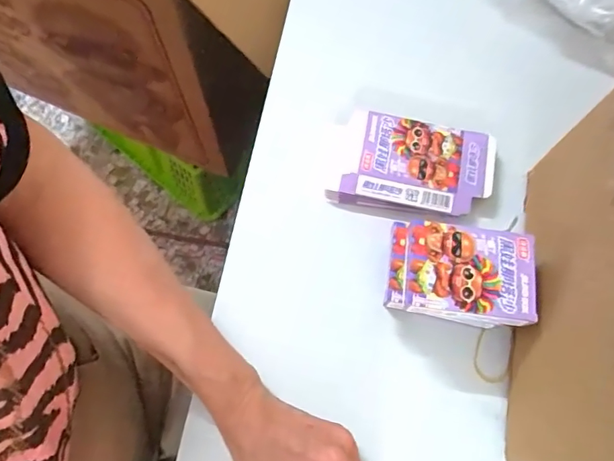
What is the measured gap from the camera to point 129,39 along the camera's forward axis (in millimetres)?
627

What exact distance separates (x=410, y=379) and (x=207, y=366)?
169mm

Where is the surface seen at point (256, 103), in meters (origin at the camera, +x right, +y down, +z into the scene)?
(-0.070, -0.178, 0.675)

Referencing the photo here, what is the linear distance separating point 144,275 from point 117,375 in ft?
0.476

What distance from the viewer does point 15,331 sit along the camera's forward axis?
0.801 ft

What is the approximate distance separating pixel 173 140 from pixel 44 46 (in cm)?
24.8

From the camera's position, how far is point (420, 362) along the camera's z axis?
38.9 centimetres

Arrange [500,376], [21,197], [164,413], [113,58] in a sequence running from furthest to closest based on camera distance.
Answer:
[113,58], [164,413], [500,376], [21,197]

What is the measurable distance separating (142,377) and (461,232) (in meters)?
0.315

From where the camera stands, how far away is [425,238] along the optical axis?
34.9 centimetres

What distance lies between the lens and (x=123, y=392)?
1.366ft

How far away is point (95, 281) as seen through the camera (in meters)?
0.312

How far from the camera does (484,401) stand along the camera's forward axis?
1.228 ft

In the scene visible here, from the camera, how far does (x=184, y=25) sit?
0.559 m

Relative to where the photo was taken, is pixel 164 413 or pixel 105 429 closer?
pixel 105 429

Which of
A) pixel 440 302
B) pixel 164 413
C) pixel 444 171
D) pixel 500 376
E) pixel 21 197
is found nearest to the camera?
pixel 21 197

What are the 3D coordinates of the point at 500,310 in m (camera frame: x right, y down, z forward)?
(0.136, 0.056, 0.332)

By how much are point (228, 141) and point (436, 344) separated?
1.810 ft

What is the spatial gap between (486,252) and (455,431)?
0.145 m

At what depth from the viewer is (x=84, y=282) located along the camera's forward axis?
31.2 cm

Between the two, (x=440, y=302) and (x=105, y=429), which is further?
(x=105, y=429)

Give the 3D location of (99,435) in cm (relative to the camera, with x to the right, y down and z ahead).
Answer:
(-16.2, 16.0, 37.2)

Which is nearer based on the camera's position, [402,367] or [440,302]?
[440,302]
